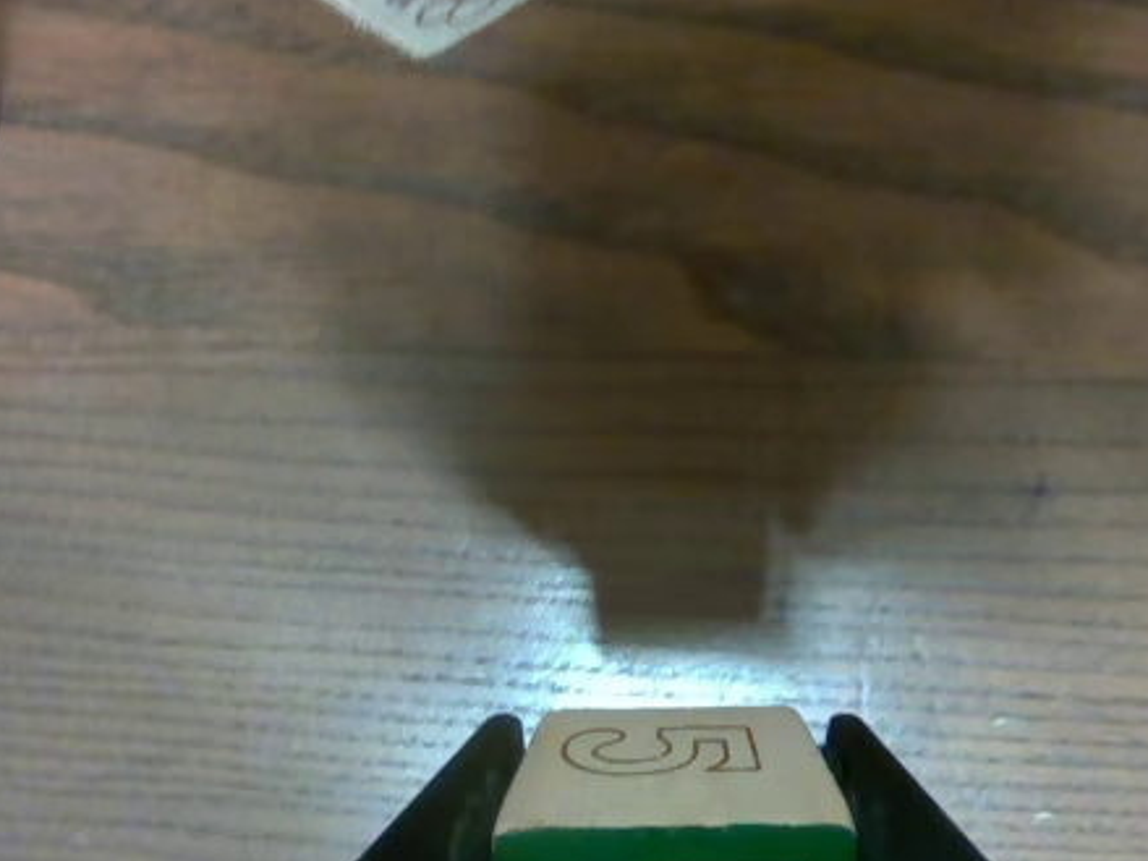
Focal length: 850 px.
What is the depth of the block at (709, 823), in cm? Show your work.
Real size ≈ 3.0 cm
Edge pixels: (498, 823), (851, 823)
Apparent size = 851 − 498 = 353 px
Distance from the camera = focal length × real size ÷ apparent size = 850 × 3.0 ÷ 353 = 7.2 cm
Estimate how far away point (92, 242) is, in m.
0.110
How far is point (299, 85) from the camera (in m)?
0.104
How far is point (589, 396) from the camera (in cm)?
11.3
